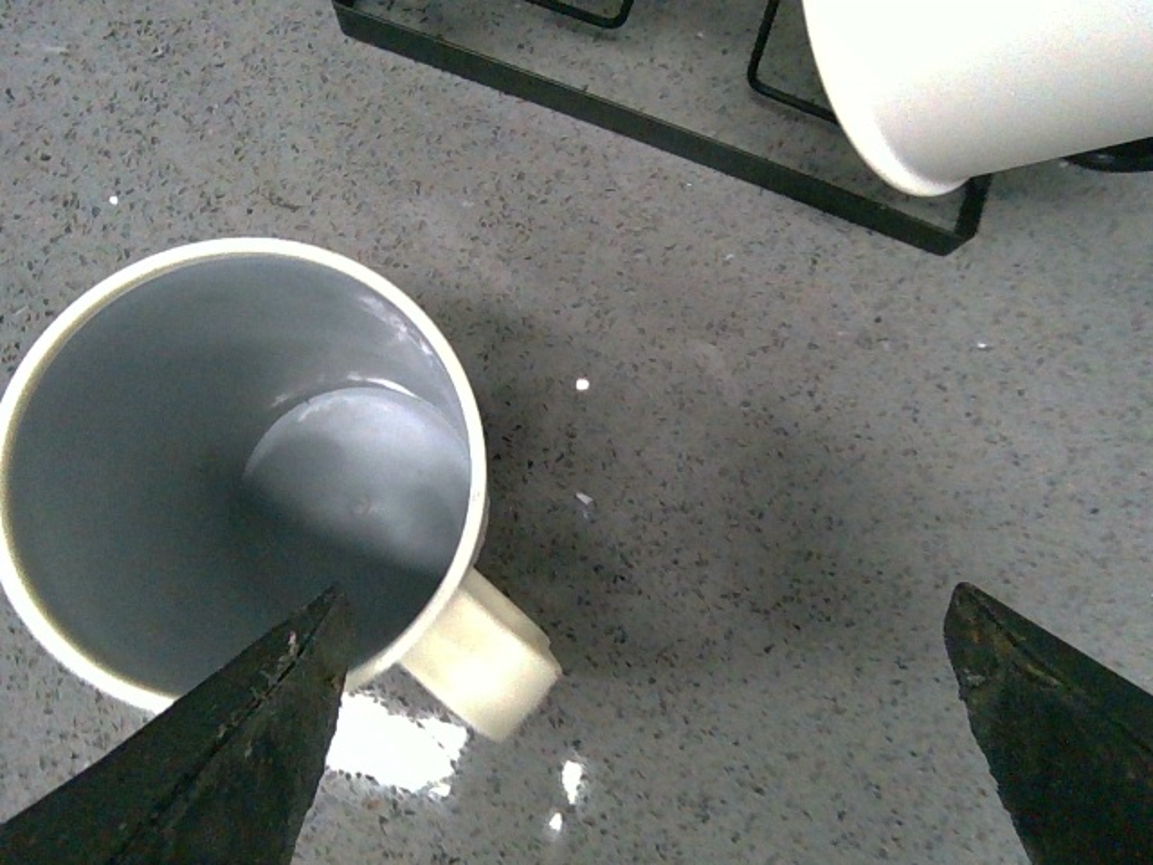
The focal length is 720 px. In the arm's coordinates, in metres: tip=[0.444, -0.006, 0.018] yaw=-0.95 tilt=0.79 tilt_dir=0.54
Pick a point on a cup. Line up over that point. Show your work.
Cup: at (242, 427)
Going straight down, the gripper lands at: (571, 617)
Gap right in the image ≈ -0.093 m
Gap up in the image ≈ 0.048 m
Image right, in the arm's axes = (cos(yaw), sin(yaw)) = (cos(-0.95), sin(-0.95)) = (0.582, -0.813)
Image up, in the arm's axes = (-sin(yaw), cos(yaw)) = (0.813, 0.582)
Move = gap right · image right + gap up · image up = -0.093 · (0.582, -0.813) + 0.048 · (0.813, 0.582) = (-0.015, 0.104) m
Goal = tip + move = (0.444, -0.006) + (-0.015, 0.104) = (0.429, 0.098) m
Length of the move = √((-0.015)² + 0.104²) = 0.105 m
Lined up already (within 0.02 m)? 0.105 ≥ 0.02, so no
